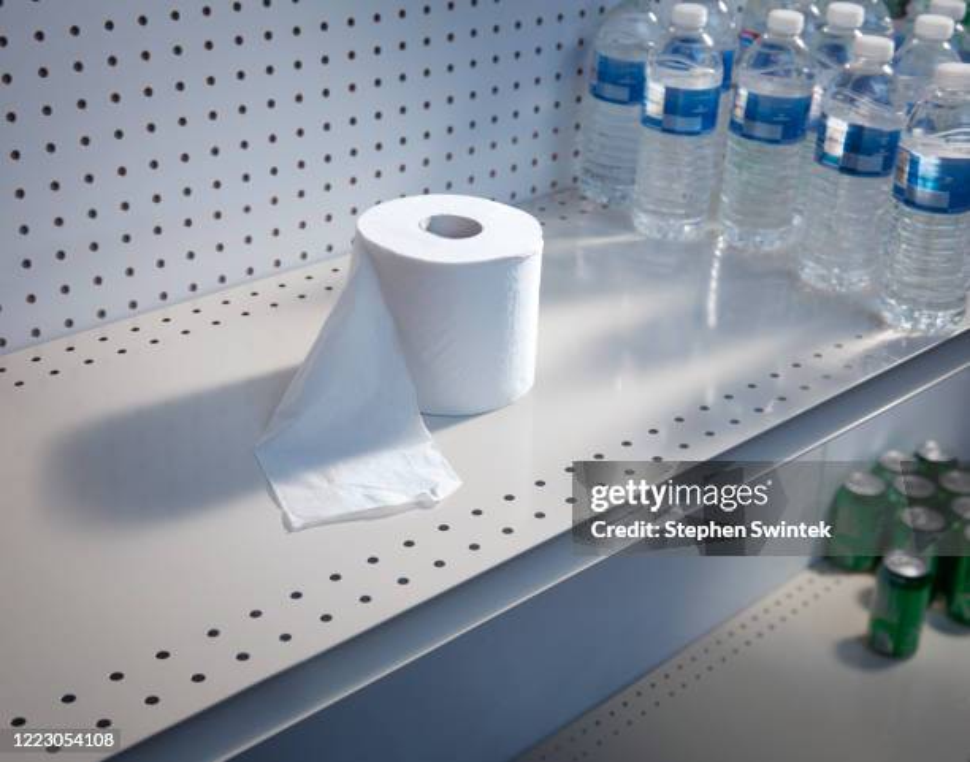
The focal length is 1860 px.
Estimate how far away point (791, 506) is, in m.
1.725
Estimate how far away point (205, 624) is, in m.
1.072
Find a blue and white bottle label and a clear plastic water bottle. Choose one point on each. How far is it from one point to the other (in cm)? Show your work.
Blue and white bottle label: at (769, 116), depth ≈ 139.4 cm
Clear plastic water bottle: at (932, 209), depth ≈ 129.7 cm
Offset in the image plane ≈ 12.7 cm
Depth offset = 139.4 - 129.7 = 9.7 cm
Total distance = sqrt(offset in the image plane^2 + depth offset^2) = sqrt(12.7^2 + 9.7^2) = 16.0 cm
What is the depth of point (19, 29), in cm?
120.3
